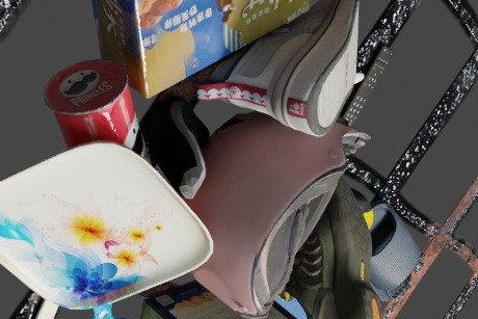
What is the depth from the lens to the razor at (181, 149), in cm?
88.7
